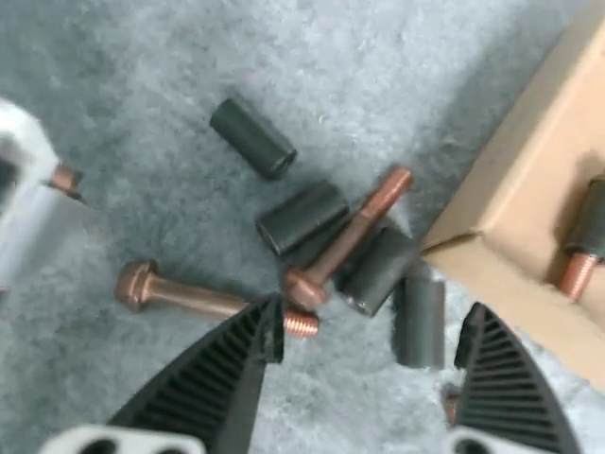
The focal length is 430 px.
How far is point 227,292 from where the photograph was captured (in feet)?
0.558

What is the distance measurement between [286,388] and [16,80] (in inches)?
6.62

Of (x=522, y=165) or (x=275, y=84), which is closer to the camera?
(x=522, y=165)

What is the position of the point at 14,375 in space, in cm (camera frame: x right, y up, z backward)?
(-10.9, -5.4, -15.4)

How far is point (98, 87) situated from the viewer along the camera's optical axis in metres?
0.181

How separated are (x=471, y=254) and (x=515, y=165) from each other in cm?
3.3

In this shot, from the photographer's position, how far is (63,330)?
0.160 meters

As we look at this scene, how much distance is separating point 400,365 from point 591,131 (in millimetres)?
147

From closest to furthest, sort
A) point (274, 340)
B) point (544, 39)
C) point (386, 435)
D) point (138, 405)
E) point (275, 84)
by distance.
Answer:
1. point (138, 405)
2. point (274, 340)
3. point (386, 435)
4. point (275, 84)
5. point (544, 39)

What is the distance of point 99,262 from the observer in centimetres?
16.7

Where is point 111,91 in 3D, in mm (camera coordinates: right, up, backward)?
(-86, 58, -182)

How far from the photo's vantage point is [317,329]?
6.64 inches

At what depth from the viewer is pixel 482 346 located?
103mm

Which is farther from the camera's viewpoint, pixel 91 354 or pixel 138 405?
pixel 91 354

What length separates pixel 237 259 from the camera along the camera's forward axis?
0.174m

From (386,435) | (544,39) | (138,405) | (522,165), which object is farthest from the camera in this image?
(544,39)

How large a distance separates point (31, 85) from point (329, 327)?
15.9cm

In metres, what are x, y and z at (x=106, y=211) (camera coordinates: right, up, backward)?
(-0.083, 0.006, -0.171)

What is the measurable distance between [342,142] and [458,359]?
0.110 metres

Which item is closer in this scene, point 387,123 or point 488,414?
point 488,414

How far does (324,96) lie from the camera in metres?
0.194

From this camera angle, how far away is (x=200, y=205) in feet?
0.579

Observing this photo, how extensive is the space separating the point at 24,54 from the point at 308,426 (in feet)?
0.633
